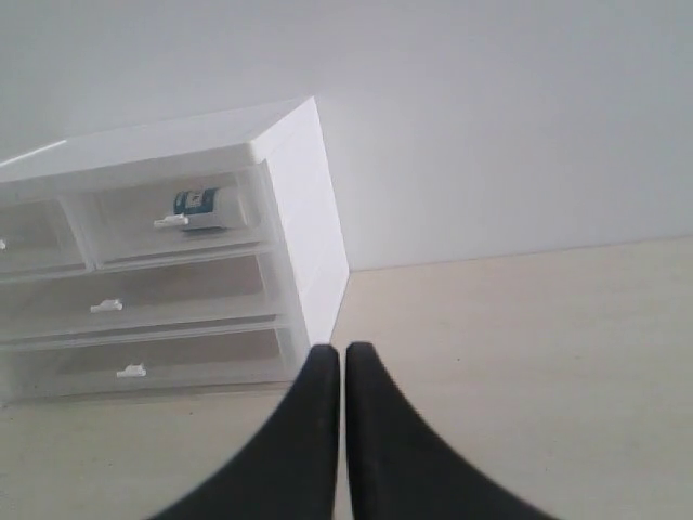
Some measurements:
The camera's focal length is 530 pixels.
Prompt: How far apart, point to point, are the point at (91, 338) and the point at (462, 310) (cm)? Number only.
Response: 37.8

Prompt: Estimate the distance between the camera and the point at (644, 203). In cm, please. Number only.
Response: 62.7

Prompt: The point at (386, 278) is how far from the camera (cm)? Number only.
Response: 68.6

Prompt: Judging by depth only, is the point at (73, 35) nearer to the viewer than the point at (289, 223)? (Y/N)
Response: N

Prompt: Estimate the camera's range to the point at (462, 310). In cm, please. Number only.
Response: 58.1

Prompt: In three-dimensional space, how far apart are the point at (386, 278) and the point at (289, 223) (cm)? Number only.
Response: 23.8

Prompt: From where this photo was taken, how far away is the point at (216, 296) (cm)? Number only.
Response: 51.4

